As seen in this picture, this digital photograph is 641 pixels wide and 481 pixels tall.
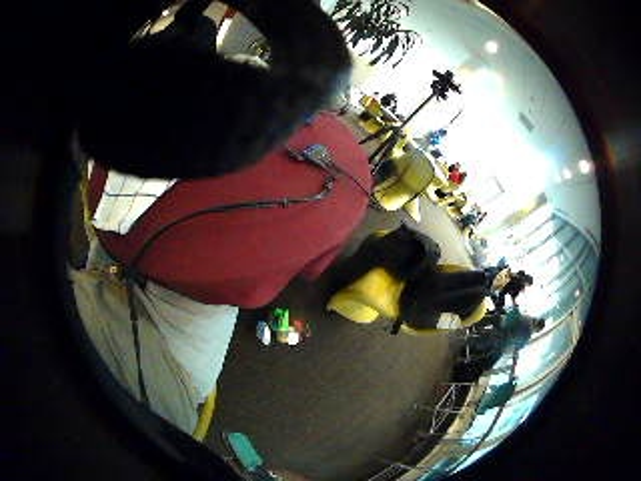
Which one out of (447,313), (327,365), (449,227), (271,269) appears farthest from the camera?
(449,227)

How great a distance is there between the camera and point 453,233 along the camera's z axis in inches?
111.99

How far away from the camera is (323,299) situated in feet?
3.303

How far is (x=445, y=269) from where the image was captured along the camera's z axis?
0.738 m

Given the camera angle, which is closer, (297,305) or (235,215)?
(235,215)

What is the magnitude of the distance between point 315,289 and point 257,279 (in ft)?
2.911

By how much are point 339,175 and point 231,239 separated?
11.70 inches

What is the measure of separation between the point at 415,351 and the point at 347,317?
0.914 m

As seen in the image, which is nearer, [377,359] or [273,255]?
[273,255]

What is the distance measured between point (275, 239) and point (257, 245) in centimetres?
3.0

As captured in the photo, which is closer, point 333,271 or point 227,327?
point 227,327

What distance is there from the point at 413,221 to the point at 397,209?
358mm

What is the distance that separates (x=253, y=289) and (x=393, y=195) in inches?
77.45

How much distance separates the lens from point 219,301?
0.613ft

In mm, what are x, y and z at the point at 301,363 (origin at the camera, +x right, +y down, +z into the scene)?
(-146, 813, 730)

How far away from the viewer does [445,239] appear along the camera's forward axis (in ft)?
7.996

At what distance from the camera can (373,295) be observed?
645 mm

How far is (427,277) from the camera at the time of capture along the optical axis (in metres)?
0.711

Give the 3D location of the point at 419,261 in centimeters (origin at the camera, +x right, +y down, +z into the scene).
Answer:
(47.6, 15.1, 67.8)

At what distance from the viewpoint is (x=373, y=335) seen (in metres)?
1.019

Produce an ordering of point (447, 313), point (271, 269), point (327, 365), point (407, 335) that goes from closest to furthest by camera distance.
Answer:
point (271, 269)
point (447, 313)
point (327, 365)
point (407, 335)

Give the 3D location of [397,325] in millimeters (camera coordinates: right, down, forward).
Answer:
(341, 444, 597)

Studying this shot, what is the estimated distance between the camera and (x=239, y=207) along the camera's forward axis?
20.8 cm
